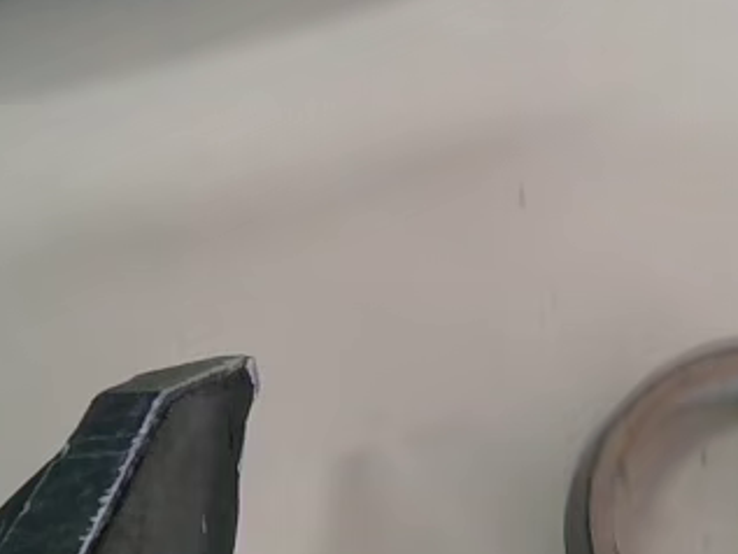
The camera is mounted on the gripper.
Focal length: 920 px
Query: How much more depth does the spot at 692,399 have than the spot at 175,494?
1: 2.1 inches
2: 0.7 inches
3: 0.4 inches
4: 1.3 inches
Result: 1
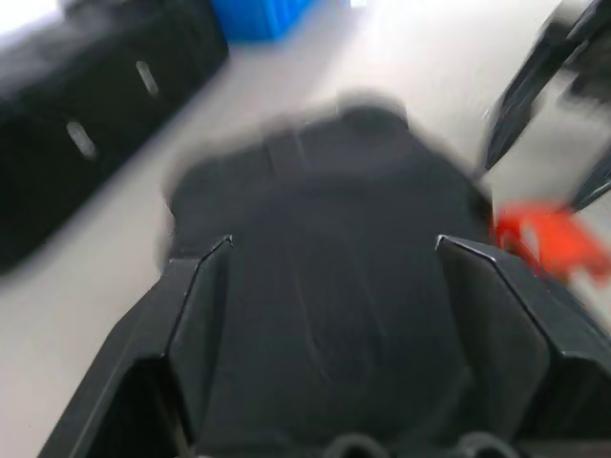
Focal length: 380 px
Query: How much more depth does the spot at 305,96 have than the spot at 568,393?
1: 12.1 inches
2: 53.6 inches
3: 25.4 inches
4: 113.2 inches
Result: 1
